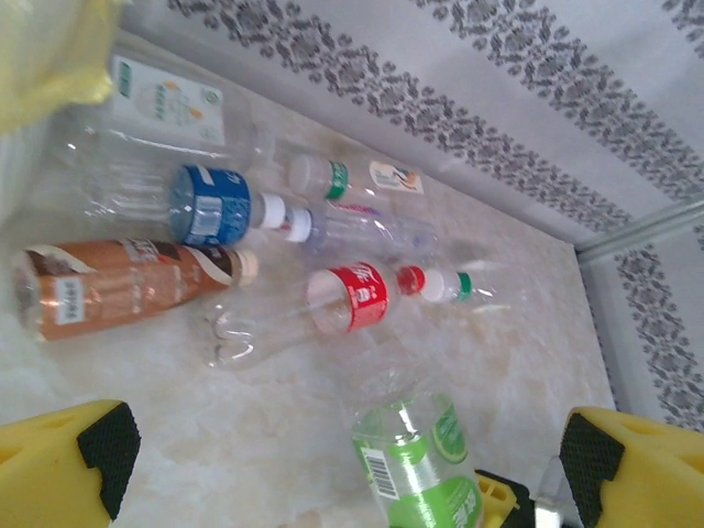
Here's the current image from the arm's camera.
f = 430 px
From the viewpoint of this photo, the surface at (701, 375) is 68.0 cm away.
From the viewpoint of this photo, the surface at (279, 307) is 39.9 cm away.
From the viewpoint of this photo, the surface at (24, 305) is 26.3 cm away.
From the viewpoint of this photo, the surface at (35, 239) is 30.2 cm away.
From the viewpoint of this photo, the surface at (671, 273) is 74.5 cm away.
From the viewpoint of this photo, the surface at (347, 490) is 37.2 cm away.
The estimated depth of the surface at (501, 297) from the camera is 60.9 cm.
